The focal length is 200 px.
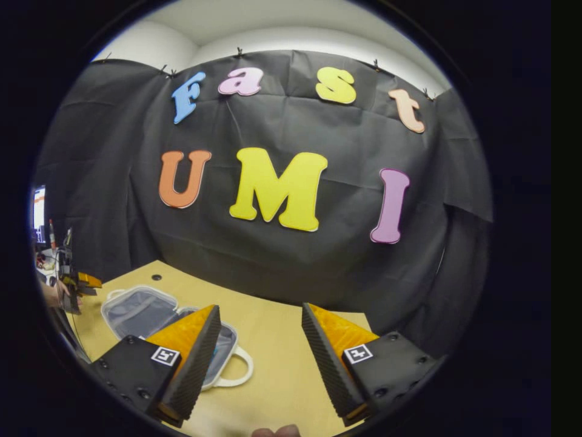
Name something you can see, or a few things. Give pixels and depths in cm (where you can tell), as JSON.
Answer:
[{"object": "suitcase", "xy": [145, 309]}, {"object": "tabletop", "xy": [290, 358], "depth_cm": 41.9}]

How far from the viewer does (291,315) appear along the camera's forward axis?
0.665 m

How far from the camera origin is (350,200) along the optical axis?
696mm

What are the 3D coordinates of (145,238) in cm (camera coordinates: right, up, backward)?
(-84.6, -13.1, -87.5)

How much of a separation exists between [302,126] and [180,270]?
98.9cm

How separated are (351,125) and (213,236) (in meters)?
0.827

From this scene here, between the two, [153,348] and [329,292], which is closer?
[153,348]

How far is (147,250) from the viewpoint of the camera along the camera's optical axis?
880 mm

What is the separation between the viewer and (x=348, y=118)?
0.711 m

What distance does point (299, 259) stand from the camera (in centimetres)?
72.9

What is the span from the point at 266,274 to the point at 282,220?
0.265 meters

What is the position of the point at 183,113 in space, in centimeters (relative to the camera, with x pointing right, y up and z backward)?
(-58.4, 70.0, -80.6)

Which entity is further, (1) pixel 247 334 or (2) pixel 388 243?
(2) pixel 388 243

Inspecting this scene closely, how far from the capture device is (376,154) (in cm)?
69.4

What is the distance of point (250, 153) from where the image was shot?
29.53 inches

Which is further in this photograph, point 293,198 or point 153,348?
point 293,198

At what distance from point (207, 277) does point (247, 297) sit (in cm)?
23.5

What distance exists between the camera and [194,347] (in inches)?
2.78
